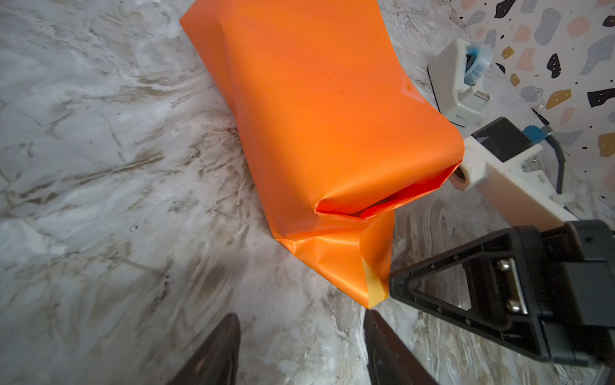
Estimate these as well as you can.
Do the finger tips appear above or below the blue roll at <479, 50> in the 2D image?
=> below
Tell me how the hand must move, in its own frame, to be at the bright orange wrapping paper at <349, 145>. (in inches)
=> 1.0 in to the right; 2.4 in up; 2.2 in forward
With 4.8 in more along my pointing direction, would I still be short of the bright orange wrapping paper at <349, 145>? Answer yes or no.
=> no
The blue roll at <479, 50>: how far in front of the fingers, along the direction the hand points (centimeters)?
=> 29.1 cm
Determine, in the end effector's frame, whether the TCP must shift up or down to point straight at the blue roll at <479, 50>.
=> up
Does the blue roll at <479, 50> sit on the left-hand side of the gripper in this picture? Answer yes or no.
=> no
